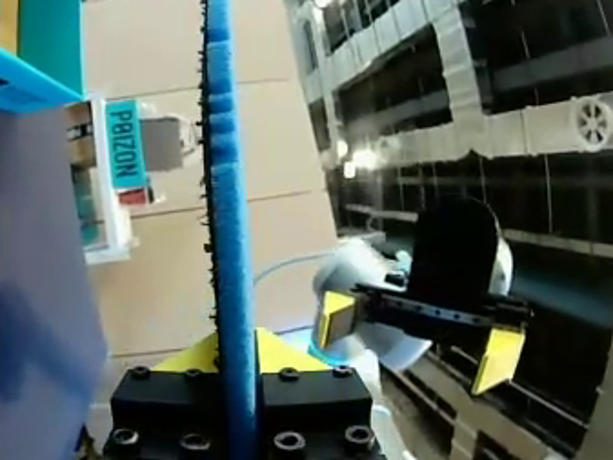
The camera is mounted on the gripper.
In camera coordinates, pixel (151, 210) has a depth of 2.13 meters.
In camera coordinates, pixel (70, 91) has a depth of 0.49 meters.
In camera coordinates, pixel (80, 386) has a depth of 0.69 meters.
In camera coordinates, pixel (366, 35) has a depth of 6.01 meters.
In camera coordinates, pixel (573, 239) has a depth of 3.64 meters.
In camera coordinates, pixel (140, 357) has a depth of 2.04 meters.
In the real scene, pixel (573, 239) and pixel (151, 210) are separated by 4.28 meters, point to point.
